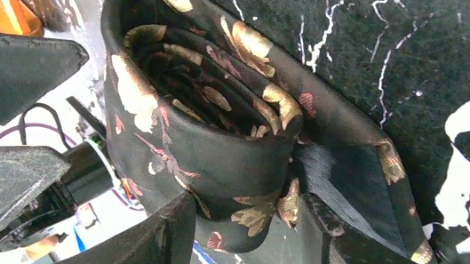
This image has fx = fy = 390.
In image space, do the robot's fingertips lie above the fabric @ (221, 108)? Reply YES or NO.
NO.
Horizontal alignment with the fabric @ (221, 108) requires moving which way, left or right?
left
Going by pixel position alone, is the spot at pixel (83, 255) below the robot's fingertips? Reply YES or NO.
YES.
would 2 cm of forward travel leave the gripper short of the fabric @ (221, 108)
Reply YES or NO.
YES.
